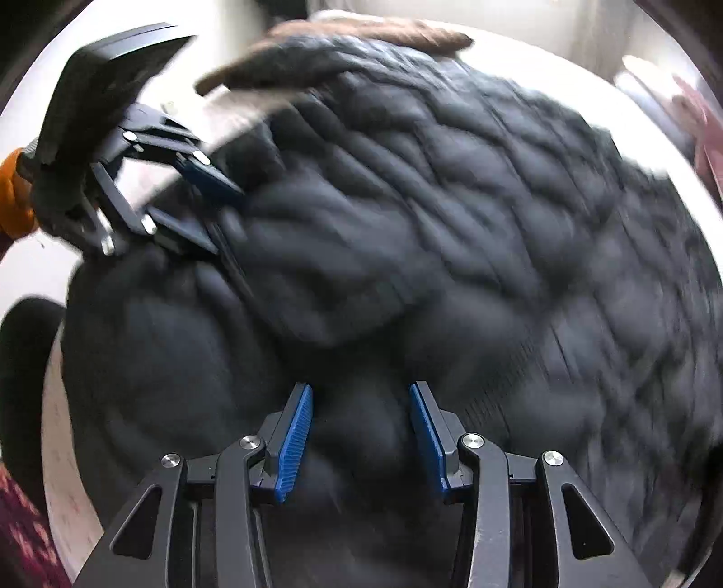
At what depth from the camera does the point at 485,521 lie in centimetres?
4.6

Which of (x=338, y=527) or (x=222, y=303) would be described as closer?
(x=338, y=527)

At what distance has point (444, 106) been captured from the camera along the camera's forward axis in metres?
0.198

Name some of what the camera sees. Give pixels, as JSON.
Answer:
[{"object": "brown pillow", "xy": [362, 34]}]

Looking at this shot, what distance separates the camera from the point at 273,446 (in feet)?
0.256

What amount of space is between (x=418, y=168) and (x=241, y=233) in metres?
0.127

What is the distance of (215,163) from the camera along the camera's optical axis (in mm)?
172

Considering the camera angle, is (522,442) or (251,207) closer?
(522,442)

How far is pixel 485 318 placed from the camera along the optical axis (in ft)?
0.464

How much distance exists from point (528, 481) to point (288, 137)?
25.5 cm

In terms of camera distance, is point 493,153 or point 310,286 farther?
point 493,153

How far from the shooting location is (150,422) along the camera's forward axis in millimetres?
118

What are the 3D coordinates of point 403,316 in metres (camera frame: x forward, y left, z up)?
(0.140, -0.021, -0.001)

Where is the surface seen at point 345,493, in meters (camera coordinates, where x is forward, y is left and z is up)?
(0.112, 0.008, -0.085)

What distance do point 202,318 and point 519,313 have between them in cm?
18.2

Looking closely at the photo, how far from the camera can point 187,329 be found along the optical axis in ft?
0.445

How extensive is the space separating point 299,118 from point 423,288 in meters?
0.184

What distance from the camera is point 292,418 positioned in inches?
3.73
